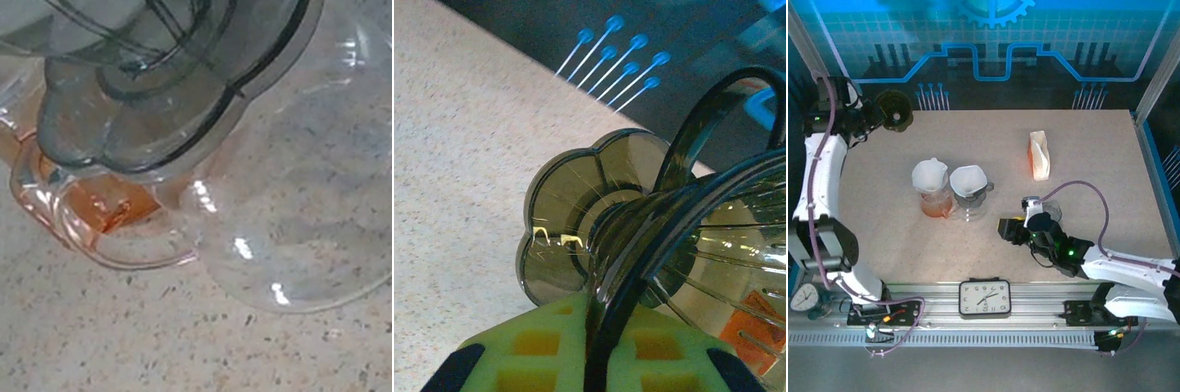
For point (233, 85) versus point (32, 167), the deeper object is point (32, 167).
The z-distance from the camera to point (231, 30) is 18.1 centimeters.
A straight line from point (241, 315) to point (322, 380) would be 4.7 centimeters long.
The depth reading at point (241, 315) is 27.3 centimeters.
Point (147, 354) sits 29.6 centimeters from the camera.
